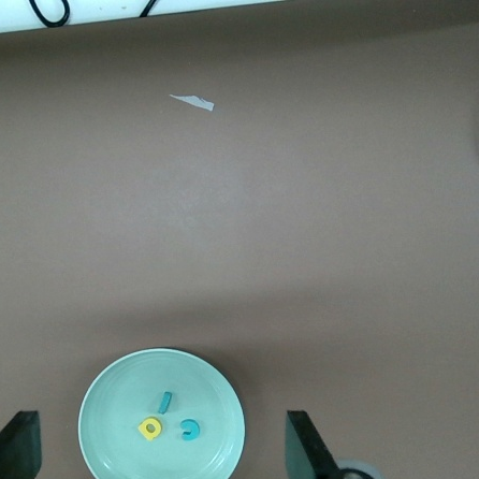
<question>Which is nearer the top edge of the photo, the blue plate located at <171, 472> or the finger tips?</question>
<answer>the finger tips</answer>
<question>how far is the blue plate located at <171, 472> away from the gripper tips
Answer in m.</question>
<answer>0.403</answer>
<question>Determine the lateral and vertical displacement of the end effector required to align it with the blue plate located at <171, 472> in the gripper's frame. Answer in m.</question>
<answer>left 0.014; down 0.228</answer>
